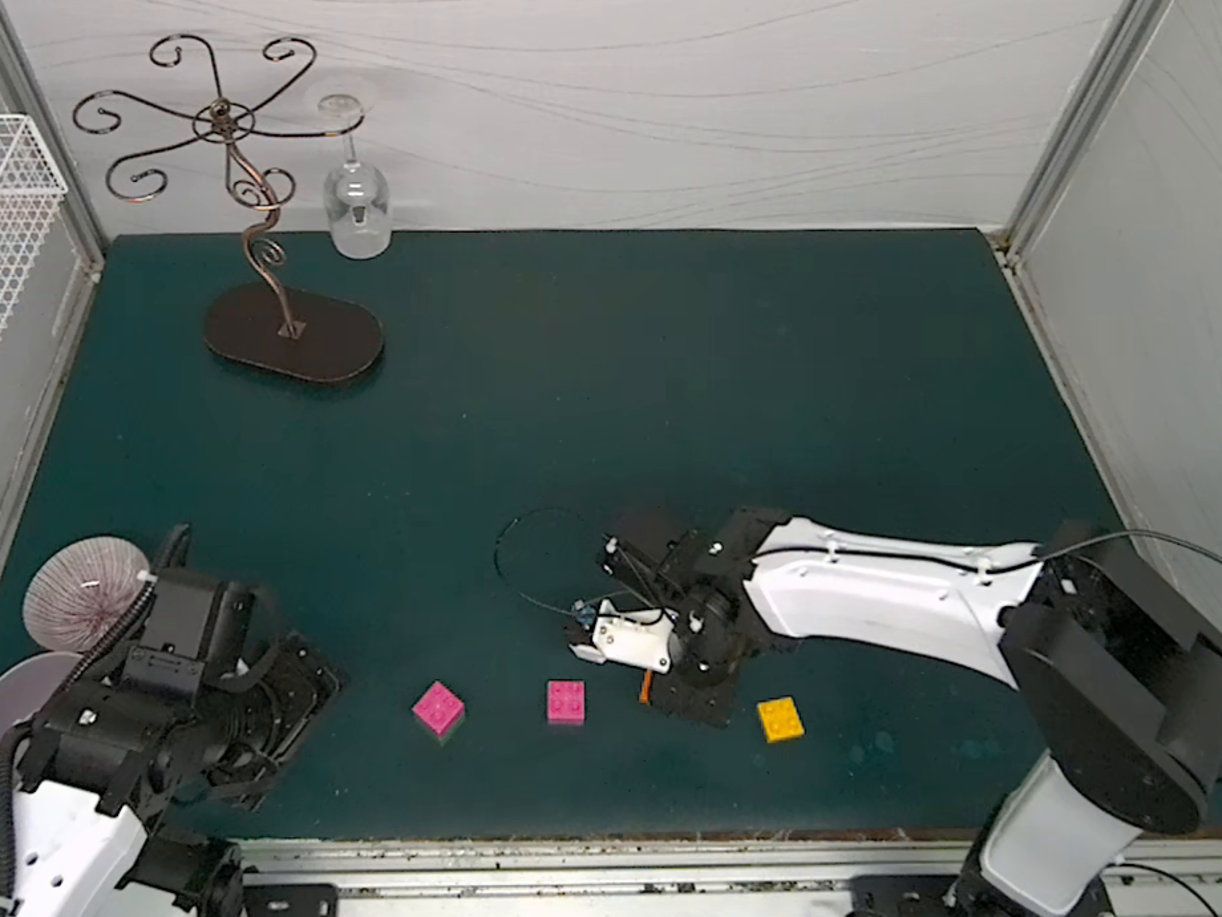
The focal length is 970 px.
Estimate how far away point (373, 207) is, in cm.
100.8
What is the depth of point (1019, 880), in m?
0.628
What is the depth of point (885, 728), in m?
0.856
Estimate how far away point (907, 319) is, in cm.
116.3
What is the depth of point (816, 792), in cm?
82.6
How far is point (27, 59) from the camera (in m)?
1.056
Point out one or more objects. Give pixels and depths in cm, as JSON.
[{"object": "pink lego brick", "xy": [565, 701], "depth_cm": 85.3}, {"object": "pink lego brick", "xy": [440, 710], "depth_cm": 82.5}, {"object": "yellow lego brick", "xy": [780, 716], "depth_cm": 85.6}, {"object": "brown metal cup stand", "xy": [271, 328], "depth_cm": 111.6}]
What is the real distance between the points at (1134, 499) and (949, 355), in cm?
24.4
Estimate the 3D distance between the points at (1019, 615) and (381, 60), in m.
0.867
